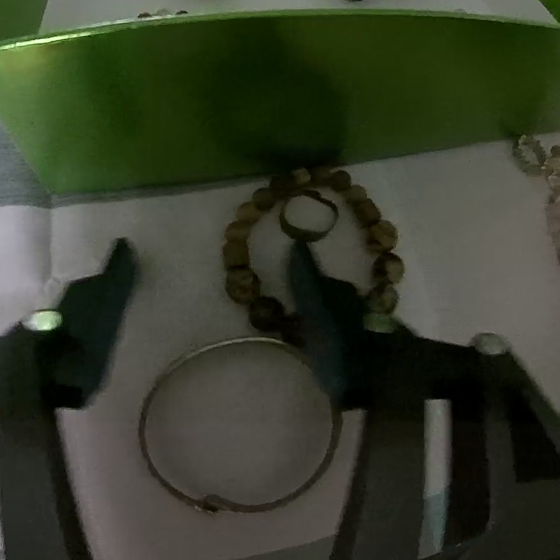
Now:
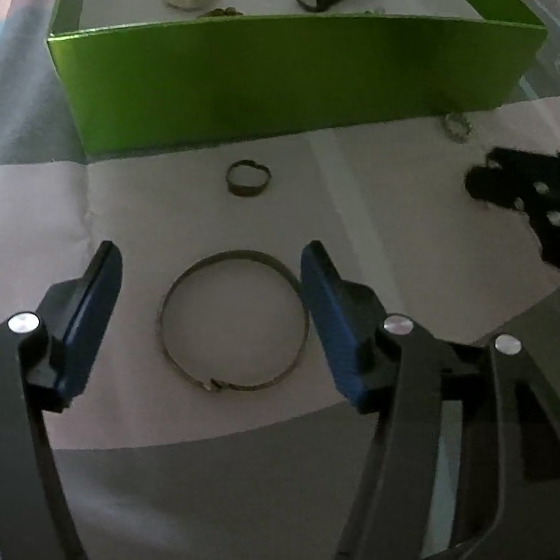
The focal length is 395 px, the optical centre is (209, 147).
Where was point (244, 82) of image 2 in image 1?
[265, 105]
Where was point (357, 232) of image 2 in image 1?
[408, 308]
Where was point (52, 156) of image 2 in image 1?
[9, 196]
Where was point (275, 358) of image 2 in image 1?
[288, 478]
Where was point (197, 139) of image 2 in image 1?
[198, 176]
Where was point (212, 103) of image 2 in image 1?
[218, 132]
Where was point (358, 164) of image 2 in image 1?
[413, 210]
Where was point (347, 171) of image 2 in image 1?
[399, 221]
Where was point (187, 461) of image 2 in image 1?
out of view
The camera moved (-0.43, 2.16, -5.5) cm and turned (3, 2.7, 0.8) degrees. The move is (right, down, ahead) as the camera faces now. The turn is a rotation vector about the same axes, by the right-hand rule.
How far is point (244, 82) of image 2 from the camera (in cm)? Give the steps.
Same point in image 1: (265, 105)
Lens distortion: small
Without the rotation = (265, 105) rotated by (-3, -2.7, -0.8) degrees = (245, 125)
Shift in y = 125 - 82 = 43 px
Pixels from centre = 125 - 147 = -22 px
Depth = (focal length * move down - pixels from centre * move ahead) / shift = (395 * 2.16 - (-22) * (-5.5)) / 43 = (853.2 - 121) / 43 = 732.2 / 43 = 17.0 cm
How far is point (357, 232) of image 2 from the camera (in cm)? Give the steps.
Same point in image 1: (408, 308)
Lens distortion: too large to triangulate
Depth by eye: about 17.0 cm
